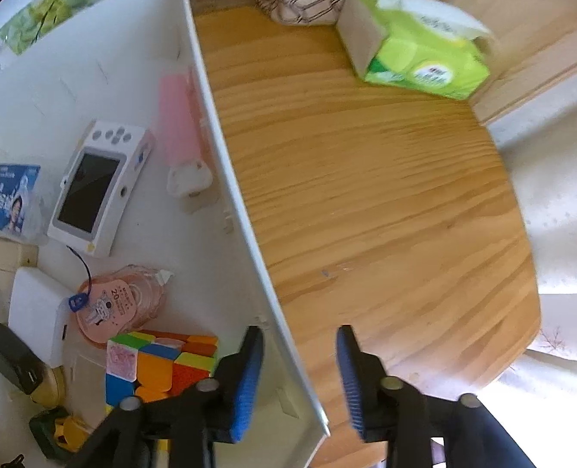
**How far back from the lens is point (232, 402)?
[A] 7 cm [B] 11 cm**
A

**From where this photo was taken, how far away is point (316, 85)?
[A] 41 cm [B] 23 cm [C] 7 cm [D] 13 cm**
B

**Given point (412, 428) and point (383, 282), return the one closer to the camera.
[A] point (412, 428) [B] point (383, 282)**
A

**From the viewpoint of this shot, is point (191, 259) under 39 cm away?
[A] No [B] Yes**
B

**Where along the depth axis is point (514, 214), counting from the camera?
[A] 17 cm [B] 25 cm**
B

**At what distance from the camera does point (349, 347) appear?
[A] 10 cm [B] 20 cm**
A

